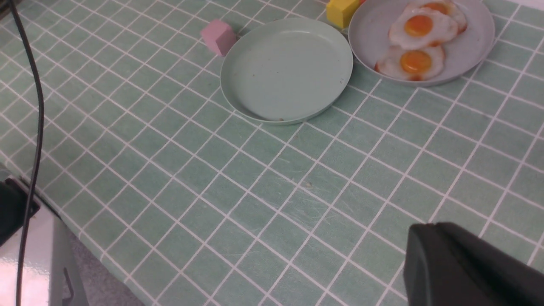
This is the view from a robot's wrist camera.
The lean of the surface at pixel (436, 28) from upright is 87°.
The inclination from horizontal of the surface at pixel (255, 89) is 2°.
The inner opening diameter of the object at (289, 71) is 0.178 m.
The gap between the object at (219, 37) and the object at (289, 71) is 0.015 m.
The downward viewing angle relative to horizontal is 57°.
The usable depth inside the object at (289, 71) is 0.014 m.
